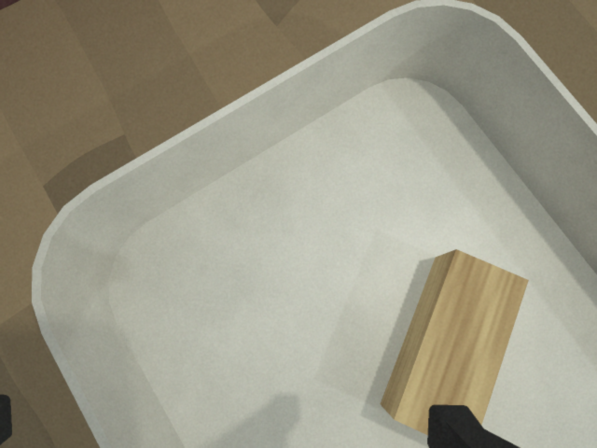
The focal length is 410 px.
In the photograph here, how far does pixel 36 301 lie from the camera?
0.131 m

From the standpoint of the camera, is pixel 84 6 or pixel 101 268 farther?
pixel 84 6

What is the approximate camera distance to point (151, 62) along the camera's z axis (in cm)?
20.6

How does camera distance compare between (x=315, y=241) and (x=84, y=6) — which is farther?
(x=84, y=6)

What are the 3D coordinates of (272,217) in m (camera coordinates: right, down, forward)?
(-0.012, -0.003, 0.188)

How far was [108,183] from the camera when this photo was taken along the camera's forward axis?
139 millimetres

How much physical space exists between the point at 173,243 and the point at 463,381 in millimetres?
130

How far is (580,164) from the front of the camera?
0.158 metres

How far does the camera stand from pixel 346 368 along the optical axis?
0.175 m

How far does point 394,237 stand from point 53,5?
20.9 cm

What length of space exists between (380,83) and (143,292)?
14.8cm

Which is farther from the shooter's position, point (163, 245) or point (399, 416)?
point (163, 245)

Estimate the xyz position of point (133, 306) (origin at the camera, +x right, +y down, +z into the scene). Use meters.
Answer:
(-0.071, 0.036, 0.179)

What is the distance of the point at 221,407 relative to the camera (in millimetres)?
171

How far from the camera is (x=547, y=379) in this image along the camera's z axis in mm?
174

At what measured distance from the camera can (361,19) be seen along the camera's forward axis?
0.213 meters

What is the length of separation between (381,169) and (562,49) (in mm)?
116
